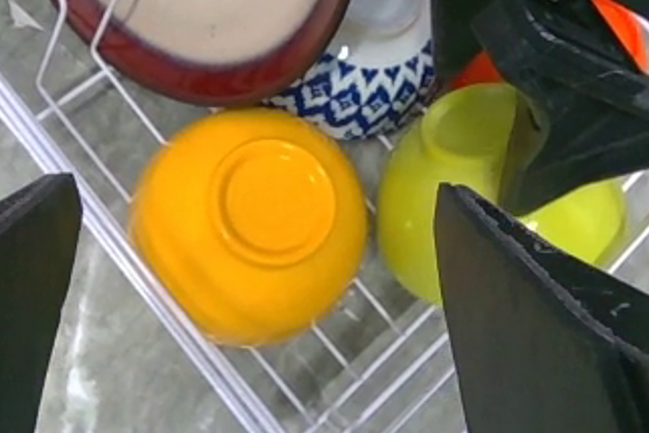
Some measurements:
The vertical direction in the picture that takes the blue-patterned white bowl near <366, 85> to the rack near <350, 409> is down.
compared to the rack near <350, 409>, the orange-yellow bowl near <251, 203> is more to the left in this shot.
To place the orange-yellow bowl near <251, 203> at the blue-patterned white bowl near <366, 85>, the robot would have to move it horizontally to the right in the image.
